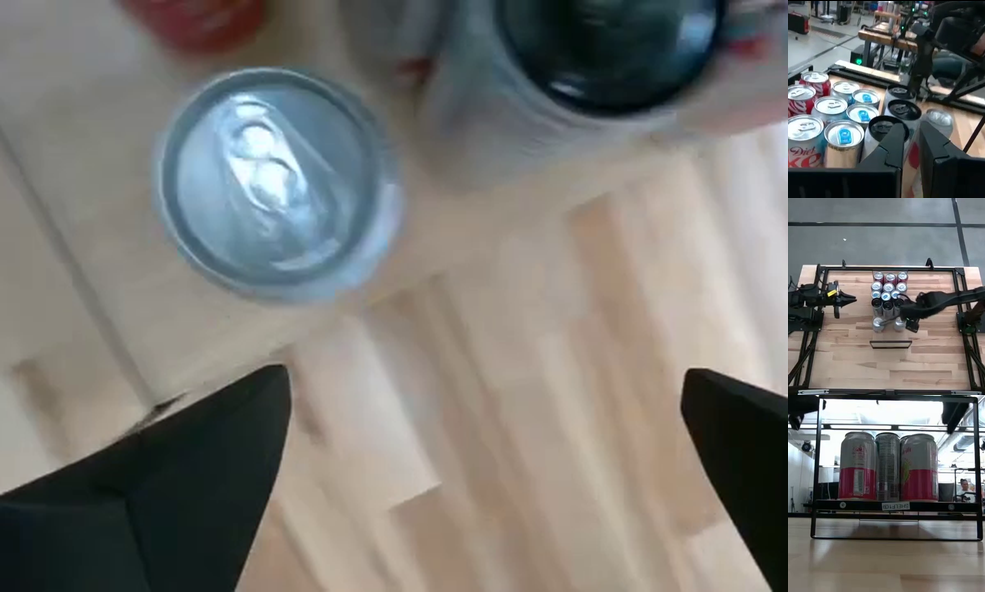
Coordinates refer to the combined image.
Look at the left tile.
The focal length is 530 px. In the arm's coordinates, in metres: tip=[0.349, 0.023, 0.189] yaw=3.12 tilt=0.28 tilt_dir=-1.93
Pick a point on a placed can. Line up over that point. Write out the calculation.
Placed can: pixel (278, 185)
Spot straight below the gripper: (436, 296)
Error right in the picture ≈ -0.051 m
Error up in the picture ≈ 0.043 m
Picture right, in the arm's axes = (cos(yaw), sin(yaw)) = (cos(3.12), sin(3.12)) = (-1.000, 0.022)
Picture up, in the arm's axes = (-sin(yaw), cos(yaw)) = (-0.022, -1.000)
Move = error right × picture right + error up × picture up = -0.051 × (-1.000, 0.022) + 0.043 × (-0.022, -1.000) = (0.050, -0.044) m
New position = tip + move = (0.349, 0.023) + (0.050, -0.044) = (0.399, -0.021) m
Length of the move = √(0.050² + (-0.044)²) = 0.067 m
Lined up before the move (within 0.02 m)? 0.067 ≥ 0.02, so no
